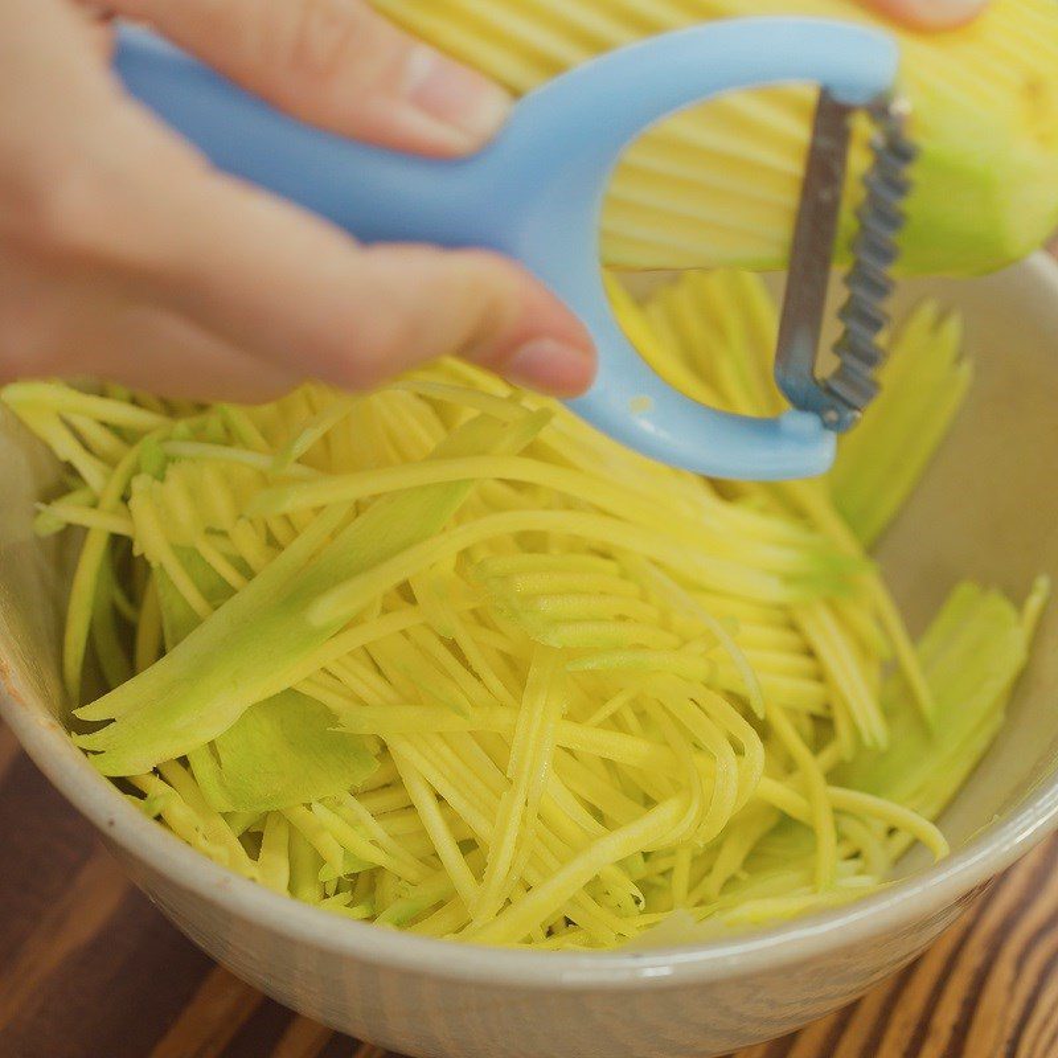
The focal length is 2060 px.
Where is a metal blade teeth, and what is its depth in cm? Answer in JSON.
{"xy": [872, 267], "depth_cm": 31.2}
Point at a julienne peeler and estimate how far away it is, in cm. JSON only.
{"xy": [571, 191], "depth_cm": 29.5}
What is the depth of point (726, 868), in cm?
39.8
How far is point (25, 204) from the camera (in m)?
0.266
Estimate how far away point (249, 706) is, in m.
0.370
